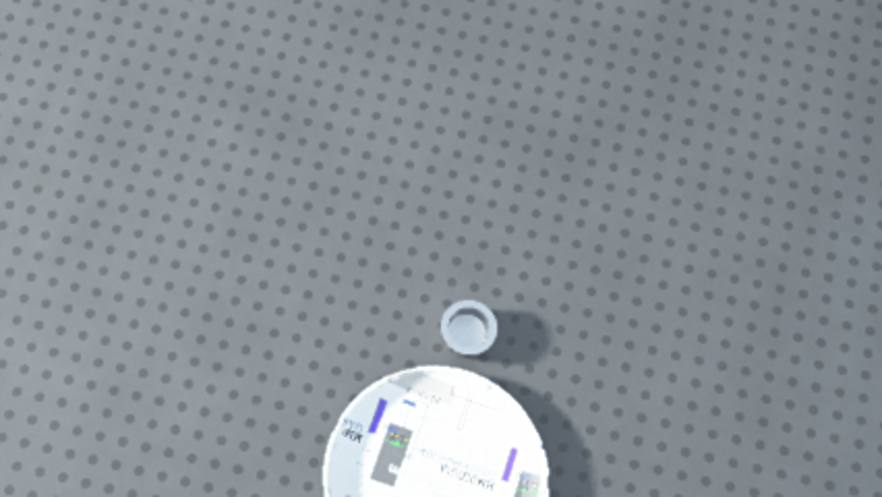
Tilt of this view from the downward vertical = 19 deg
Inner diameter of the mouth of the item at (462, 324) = 2.6 cm
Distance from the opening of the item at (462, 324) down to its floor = 1.4 cm
